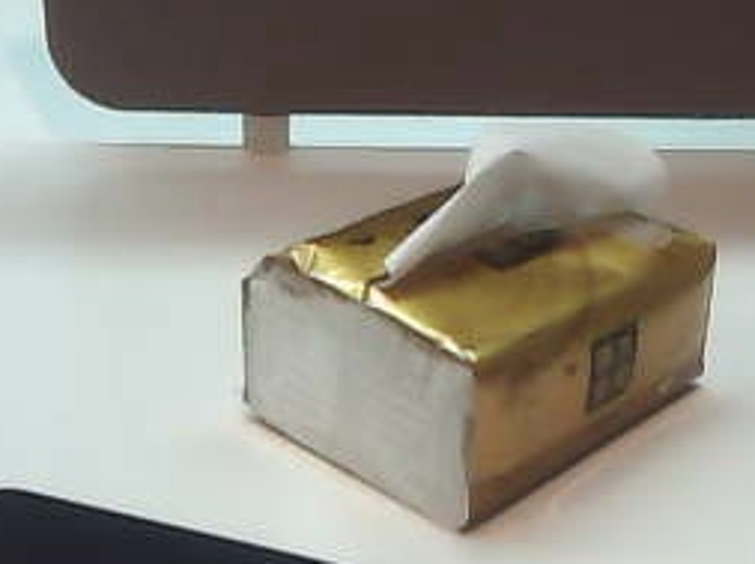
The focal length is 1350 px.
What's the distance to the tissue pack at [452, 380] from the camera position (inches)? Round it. 15
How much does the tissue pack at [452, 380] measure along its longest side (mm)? 156
